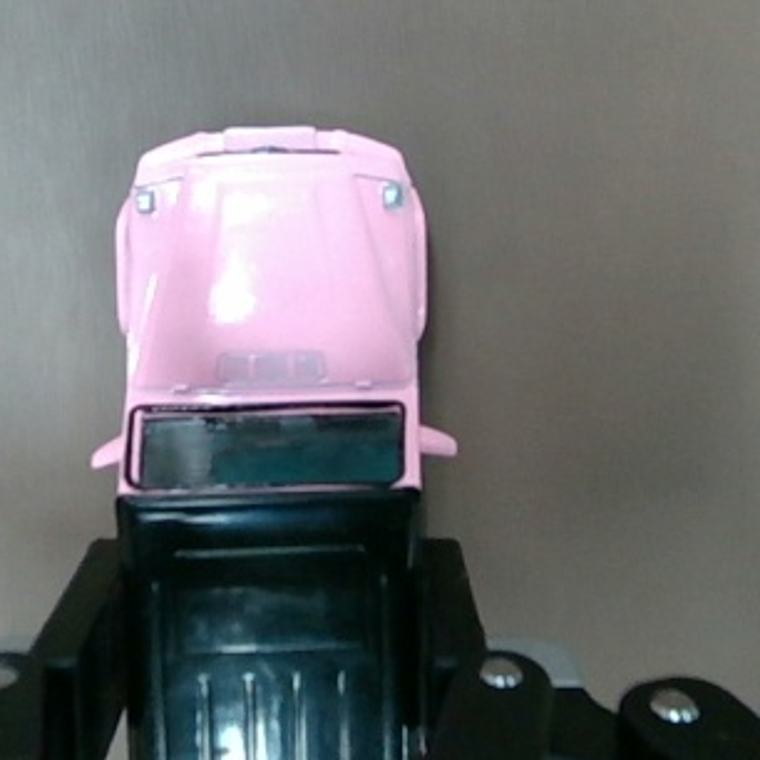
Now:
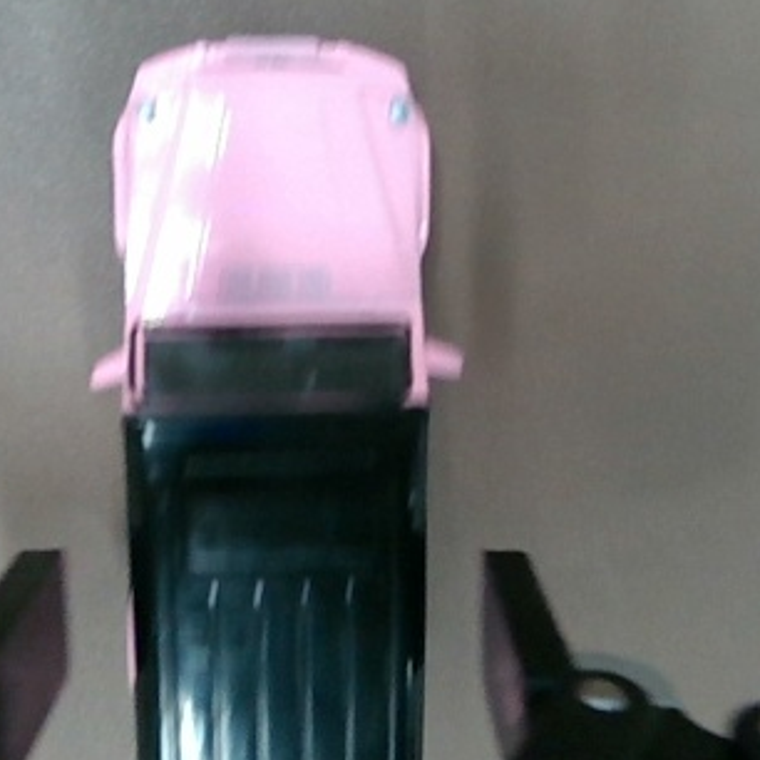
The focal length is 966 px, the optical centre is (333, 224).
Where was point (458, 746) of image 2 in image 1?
out of view
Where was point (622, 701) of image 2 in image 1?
on the gripper
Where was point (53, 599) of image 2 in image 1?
on the gripper
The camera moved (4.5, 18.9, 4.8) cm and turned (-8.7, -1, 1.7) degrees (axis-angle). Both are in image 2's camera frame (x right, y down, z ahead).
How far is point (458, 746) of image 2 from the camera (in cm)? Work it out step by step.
Same point in image 1: out of view, so can't triangulate
Estimated depth ~ 19.2 cm
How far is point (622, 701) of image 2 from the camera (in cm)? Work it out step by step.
Same point in image 1: it moves with the camera, so can't triangulate
Estimated depth ~ 10.8 cm
